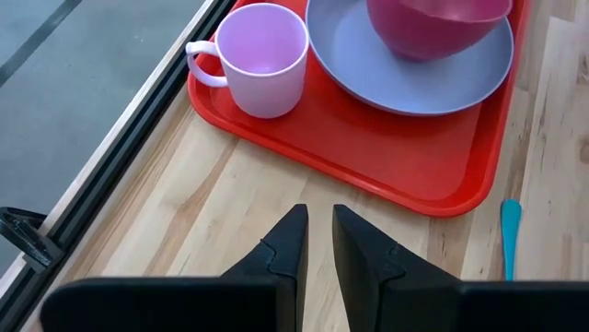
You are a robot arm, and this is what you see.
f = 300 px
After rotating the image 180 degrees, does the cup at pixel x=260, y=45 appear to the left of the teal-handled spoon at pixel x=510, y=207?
no

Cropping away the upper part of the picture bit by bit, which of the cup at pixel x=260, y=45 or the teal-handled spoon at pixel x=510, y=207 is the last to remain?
the teal-handled spoon

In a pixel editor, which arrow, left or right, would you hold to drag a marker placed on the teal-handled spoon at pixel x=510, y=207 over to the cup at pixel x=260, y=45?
left

